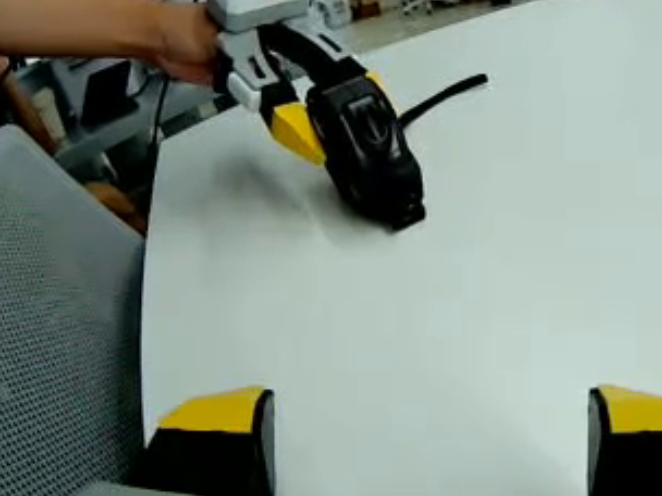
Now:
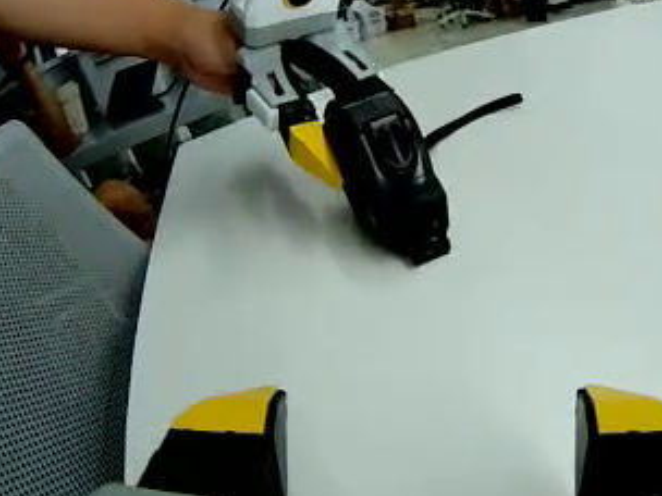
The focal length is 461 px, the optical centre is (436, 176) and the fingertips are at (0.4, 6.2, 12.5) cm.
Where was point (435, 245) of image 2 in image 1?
[412, 212]
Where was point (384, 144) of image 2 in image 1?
[362, 124]
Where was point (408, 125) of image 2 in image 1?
[383, 106]
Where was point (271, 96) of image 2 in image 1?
[253, 79]
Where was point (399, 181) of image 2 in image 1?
[377, 157]
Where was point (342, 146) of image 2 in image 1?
[324, 125]
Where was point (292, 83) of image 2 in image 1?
[272, 67]
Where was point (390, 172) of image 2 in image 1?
[369, 149]
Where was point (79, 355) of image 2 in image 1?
[87, 348]
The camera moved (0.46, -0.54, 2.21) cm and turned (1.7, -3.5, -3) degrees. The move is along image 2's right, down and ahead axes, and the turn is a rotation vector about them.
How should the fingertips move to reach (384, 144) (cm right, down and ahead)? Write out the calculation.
In image 1: (362, 124)
Lens distortion: small
With the camera's turn undone = (362, 124) rotated by (-1.7, 3.5, 3) degrees = (393, 135)
Parallax in x = 393 - 384 = 9 px, too small to triangulate
Estimated depth ≈ 24.8 cm
Right of the camera = (x - centre x) * depth / focal length = (384 - 436) * 24.8 / 461 = -2.8 cm
Down from the camera = (y - centre y) * depth / focal length = (144 - 176) * 24.8 / 461 = -1.7 cm
Offset = (right, down, depth) - fingertips = (-2.8, -1.7, 24.8) - (0.4, 6.2, 12.5) = (-3.2, -7.9, 12.3) cm
Would the fingertips close on that exact spot? no
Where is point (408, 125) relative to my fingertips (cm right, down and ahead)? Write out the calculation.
In image 1: (383, 106)
Lens distortion: small
With the camera's turn undone = (383, 106) rotated by (-1.7, 3.5, 3) degrees = (415, 118)
Parallax in x = 415 - 408 = 7 px, too small to triangulate
Estimated depth ≈ 25.7 cm
Right of the camera = (x - centre x) * depth / focal length = (408 - 436) * 25.7 / 461 = -1.6 cm
Down from the camera = (y - centre y) * depth / focal length = (125 - 176) * 25.7 / 461 = -2.8 cm
Offset = (right, down, depth) - fingertips = (-1.6, -2.8, 25.7) - (0.4, 6.2, 12.5) = (-2.0, -9.0, 13.2) cm
Would the fingertips close on that exact spot? no
